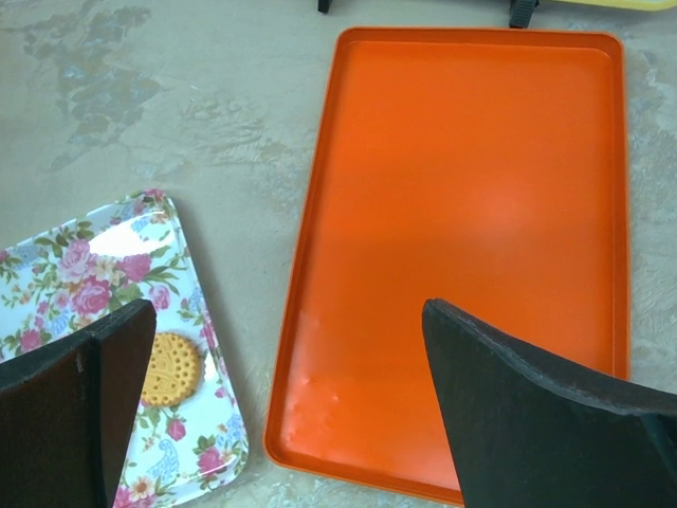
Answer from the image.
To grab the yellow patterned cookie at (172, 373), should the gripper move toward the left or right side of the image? left
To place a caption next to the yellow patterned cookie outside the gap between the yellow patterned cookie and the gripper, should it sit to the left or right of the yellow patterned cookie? left
